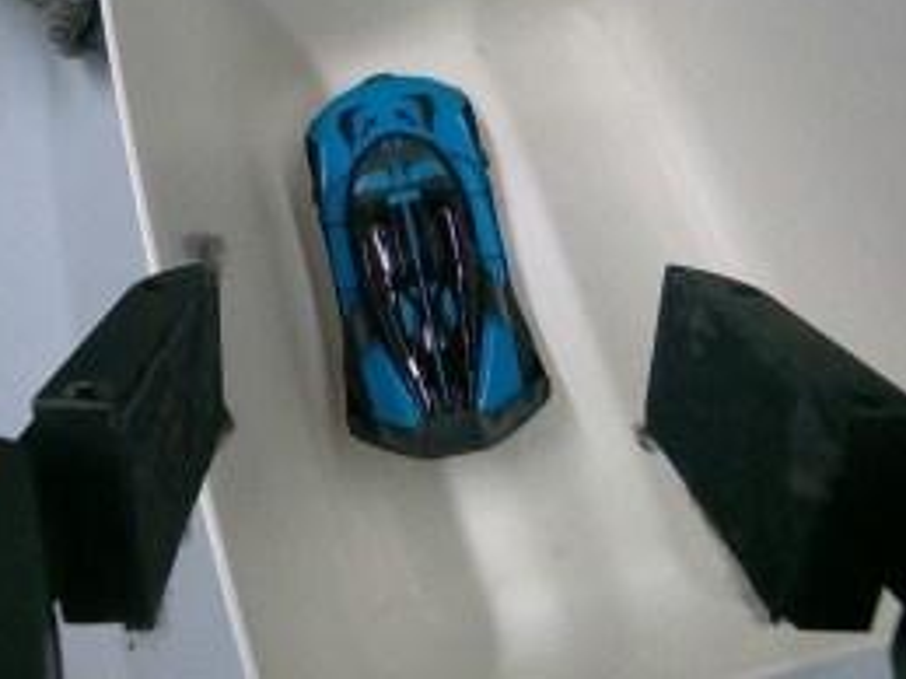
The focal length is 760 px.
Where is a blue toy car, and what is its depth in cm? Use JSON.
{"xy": [425, 267], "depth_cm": 26.6}
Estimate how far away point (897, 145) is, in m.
0.206
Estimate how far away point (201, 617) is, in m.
0.271
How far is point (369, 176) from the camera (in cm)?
28.4
